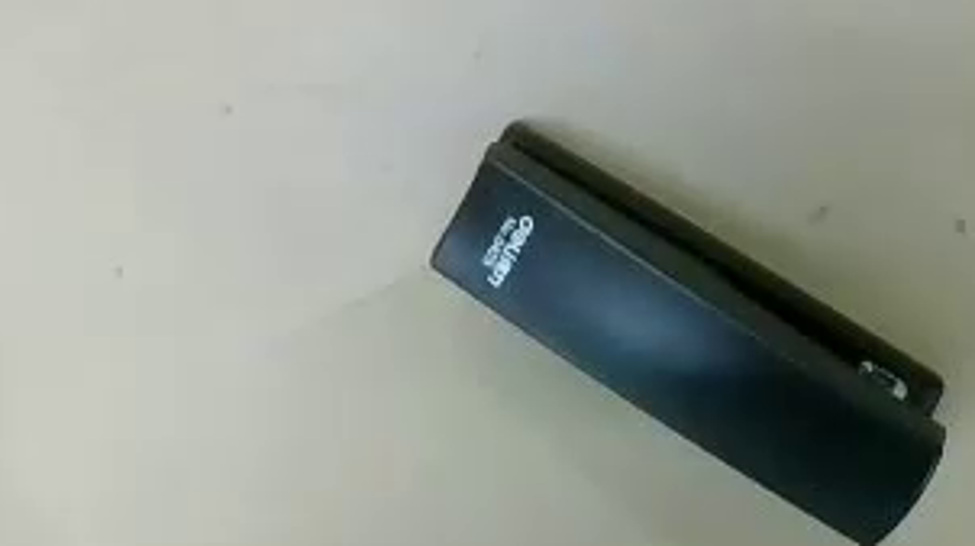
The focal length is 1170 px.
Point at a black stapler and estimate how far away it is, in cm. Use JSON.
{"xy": [776, 386], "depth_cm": 23.1}
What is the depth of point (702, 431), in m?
0.236
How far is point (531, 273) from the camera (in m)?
0.233
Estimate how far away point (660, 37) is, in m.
0.252
